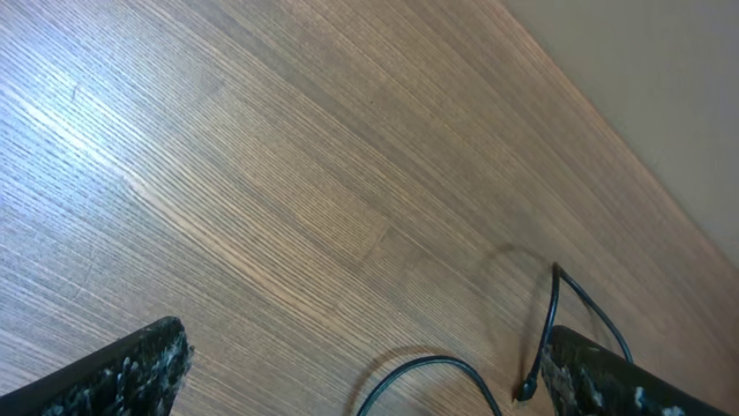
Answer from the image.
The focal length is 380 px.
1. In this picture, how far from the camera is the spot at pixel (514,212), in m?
That's 0.36 m.
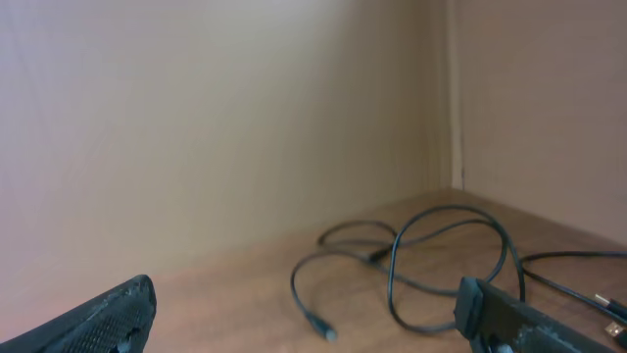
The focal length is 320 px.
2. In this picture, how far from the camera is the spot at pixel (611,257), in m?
That's 0.43 m.
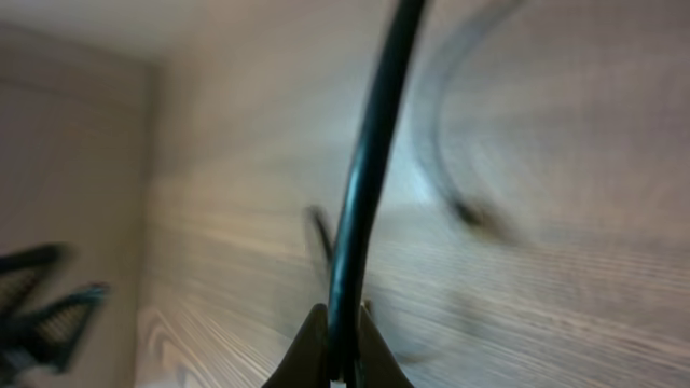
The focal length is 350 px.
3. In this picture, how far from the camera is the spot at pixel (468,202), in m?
That's 0.23 m.
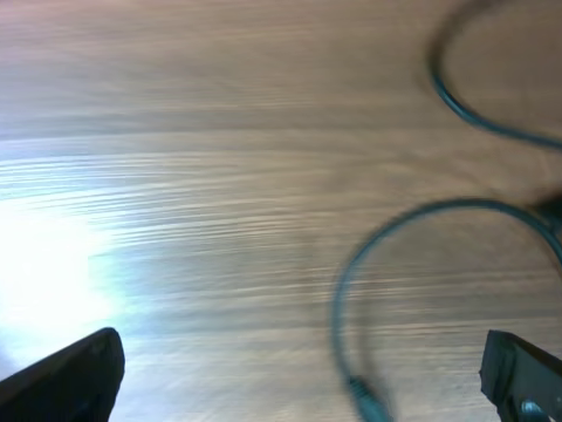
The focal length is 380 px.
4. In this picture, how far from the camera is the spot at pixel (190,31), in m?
That's 0.25 m.
